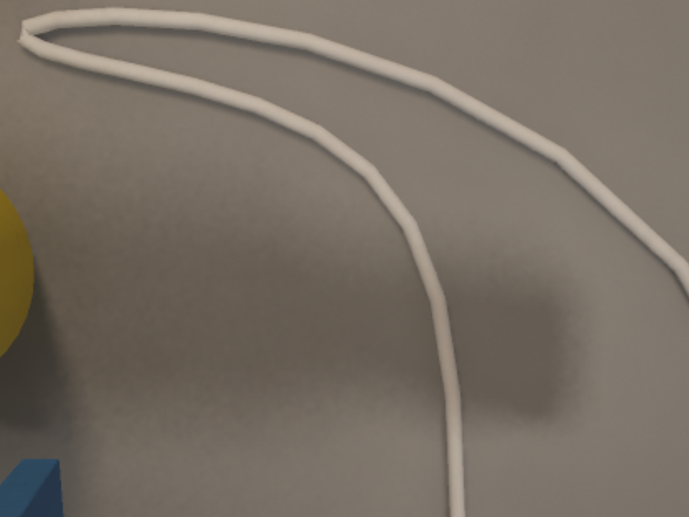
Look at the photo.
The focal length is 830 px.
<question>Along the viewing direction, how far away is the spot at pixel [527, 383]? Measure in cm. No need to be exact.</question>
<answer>Roughly 19 centimeters from the viewpoint.</answer>
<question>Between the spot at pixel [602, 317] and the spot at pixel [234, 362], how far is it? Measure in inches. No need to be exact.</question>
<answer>Around 3 inches, point to point.</answer>
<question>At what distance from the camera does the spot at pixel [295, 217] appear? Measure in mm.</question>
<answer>It's roughly 180 millimeters from the lens.</answer>
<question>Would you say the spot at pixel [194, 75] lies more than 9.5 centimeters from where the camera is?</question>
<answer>yes</answer>
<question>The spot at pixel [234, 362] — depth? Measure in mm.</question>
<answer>183 millimeters, roughly.</answer>
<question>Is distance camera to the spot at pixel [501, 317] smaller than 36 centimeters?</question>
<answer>yes</answer>
